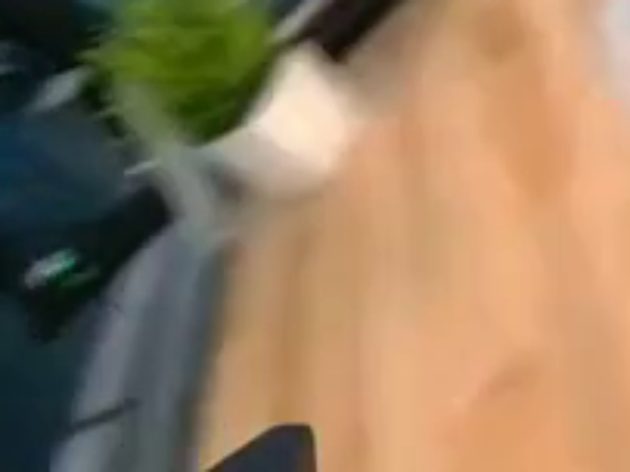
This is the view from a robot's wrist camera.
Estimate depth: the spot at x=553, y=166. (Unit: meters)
0.458 m

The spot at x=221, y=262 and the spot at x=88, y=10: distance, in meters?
0.197 m

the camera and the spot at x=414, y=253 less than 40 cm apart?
no

